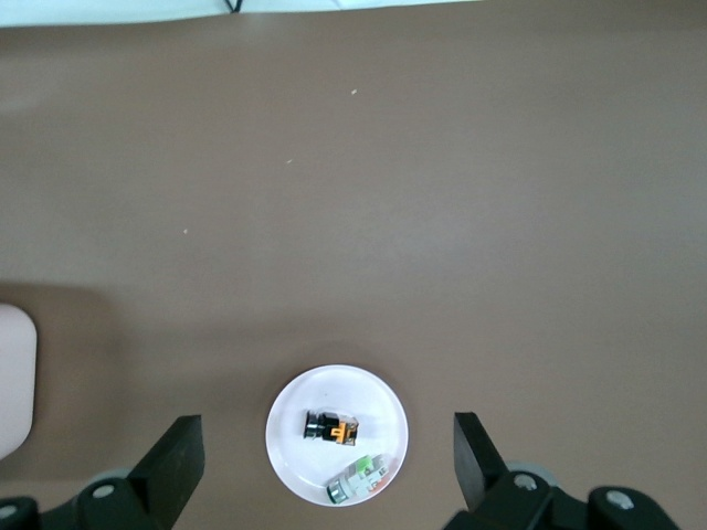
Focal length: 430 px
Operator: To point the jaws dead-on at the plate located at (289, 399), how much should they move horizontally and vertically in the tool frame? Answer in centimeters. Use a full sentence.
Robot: The alignment correction needed for the plate located at (289, 399) in the end effector's frame is 7.3 centimeters to the left and 16.0 centimeters down.
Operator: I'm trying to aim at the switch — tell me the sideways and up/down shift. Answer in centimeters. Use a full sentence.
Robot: The end effector points straight at the switch after shifting 1.4 centimeters to the right and 25.4 centimeters down.
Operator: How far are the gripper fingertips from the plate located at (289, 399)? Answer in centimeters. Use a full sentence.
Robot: The separation between the fingertips and the plate measures 42.2 centimeters.
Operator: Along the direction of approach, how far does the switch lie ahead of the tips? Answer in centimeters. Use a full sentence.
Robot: For the fingertips to be even with the switch, the arm must advance 34.4 centimeters.
